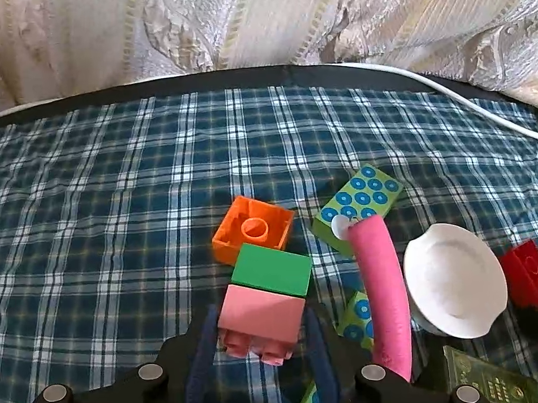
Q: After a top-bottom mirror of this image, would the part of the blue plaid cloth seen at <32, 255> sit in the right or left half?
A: left
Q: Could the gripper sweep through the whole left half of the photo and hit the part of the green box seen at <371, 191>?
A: no
